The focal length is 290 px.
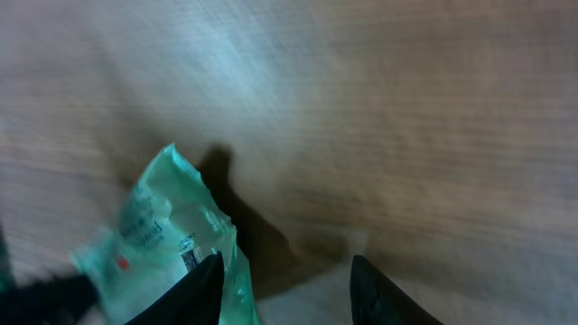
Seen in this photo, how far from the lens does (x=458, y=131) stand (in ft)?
0.26

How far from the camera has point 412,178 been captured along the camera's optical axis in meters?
0.09

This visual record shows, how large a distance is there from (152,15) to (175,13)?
12mm

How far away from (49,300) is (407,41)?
0.18m

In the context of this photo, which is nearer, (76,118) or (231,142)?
(231,142)

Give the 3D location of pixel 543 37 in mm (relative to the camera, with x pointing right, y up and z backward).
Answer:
(61, 30, -69)

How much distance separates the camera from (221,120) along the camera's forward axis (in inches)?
4.44

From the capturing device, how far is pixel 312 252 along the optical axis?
10.9 cm

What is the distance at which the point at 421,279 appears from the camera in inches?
3.71

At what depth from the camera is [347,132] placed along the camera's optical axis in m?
0.09

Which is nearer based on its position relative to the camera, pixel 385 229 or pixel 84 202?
pixel 385 229

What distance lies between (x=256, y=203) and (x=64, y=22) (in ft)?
0.42

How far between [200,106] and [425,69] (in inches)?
3.18

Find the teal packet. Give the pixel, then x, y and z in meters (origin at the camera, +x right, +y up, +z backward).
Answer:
[163, 239], at (-0.043, -0.027, -0.103)

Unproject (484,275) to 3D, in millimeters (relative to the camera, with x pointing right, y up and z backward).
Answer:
(59, -34, -86)

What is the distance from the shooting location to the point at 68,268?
190 millimetres

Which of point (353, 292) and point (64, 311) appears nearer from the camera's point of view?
point (353, 292)

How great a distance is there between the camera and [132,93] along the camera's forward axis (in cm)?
13.0
